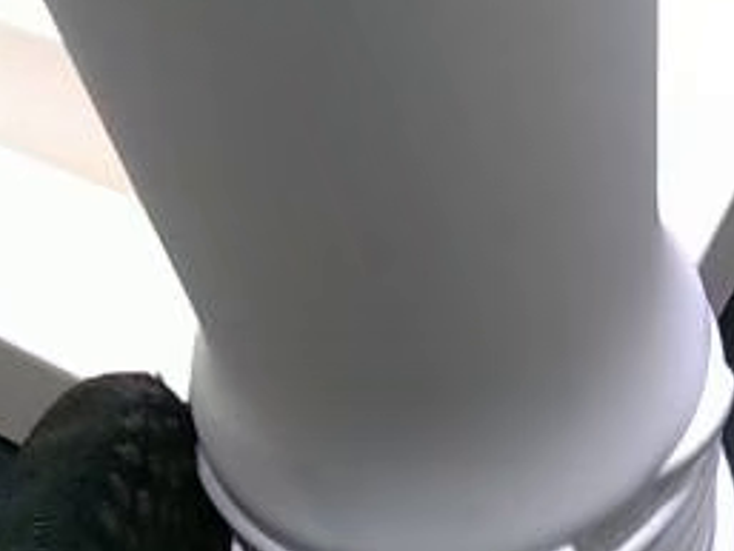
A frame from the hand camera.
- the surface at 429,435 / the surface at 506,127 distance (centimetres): 2.0
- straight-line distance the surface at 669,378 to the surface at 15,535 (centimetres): 4.3
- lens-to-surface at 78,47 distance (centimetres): 6.2
